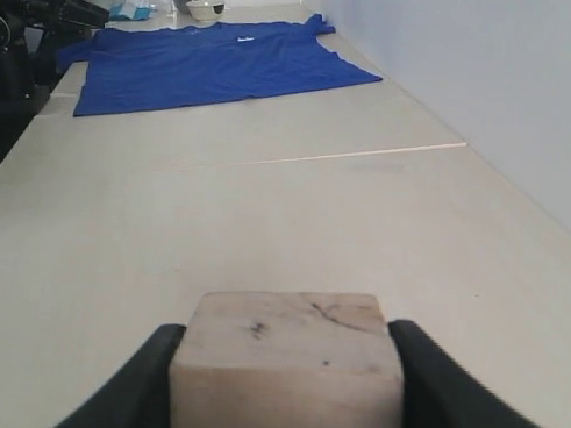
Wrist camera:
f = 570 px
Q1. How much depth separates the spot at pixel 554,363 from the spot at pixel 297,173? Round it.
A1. ~32 centimetres.

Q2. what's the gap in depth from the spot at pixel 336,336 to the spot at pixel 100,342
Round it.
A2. ~40 centimetres.

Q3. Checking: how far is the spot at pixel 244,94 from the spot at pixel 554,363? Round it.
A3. ~78 centimetres.

